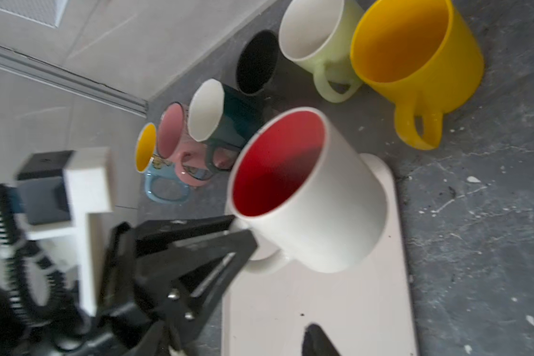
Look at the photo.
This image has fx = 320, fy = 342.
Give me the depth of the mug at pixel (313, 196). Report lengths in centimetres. Its depth is about 17.9 centimetres.
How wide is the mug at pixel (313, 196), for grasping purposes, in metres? Around 0.094 metres, I'd say.
